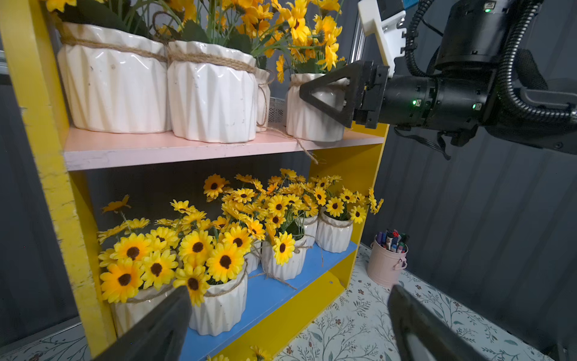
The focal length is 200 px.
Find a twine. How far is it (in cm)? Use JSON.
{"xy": [69, 40], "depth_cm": 16.4}
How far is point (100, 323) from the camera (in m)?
0.169
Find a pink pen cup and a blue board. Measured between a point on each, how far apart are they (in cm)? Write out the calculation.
Pink pen cup: at (387, 262), depth ≈ 58.9 cm
Blue board: at (269, 294), depth ≈ 36.6 cm
Difference in the image plane ≈ 32.6 cm
Depth difference = 58.9 − 36.6 = 22.3 cm
Distance = √(difference in the image plane² + depth difference²) = √(32.6² + 22.3²) = 39.5 cm
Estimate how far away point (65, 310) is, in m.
0.432
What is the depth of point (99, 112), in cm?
17.6
